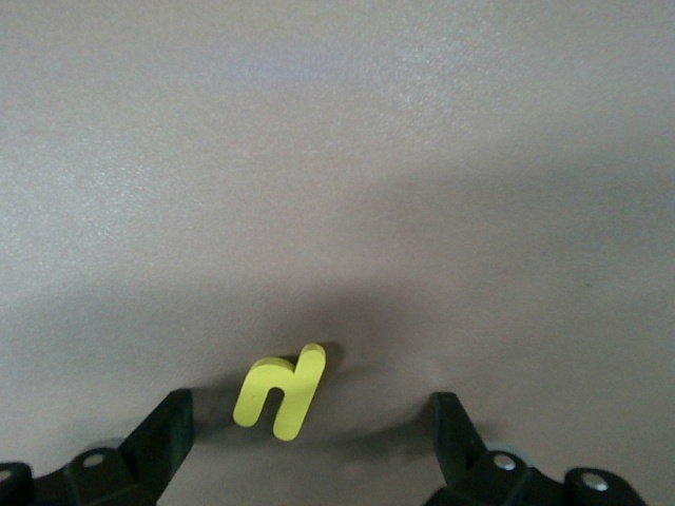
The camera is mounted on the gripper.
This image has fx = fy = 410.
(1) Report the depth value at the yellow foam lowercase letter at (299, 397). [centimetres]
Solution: ~13.2 centimetres.
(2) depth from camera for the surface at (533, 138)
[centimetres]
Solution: ~12.9 centimetres.
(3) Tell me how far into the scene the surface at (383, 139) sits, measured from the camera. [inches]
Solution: ~5.1 inches.
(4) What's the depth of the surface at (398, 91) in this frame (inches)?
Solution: ~5.0 inches.
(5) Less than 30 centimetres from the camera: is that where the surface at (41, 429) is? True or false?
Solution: True.
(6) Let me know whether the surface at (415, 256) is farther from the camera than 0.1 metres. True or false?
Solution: True.
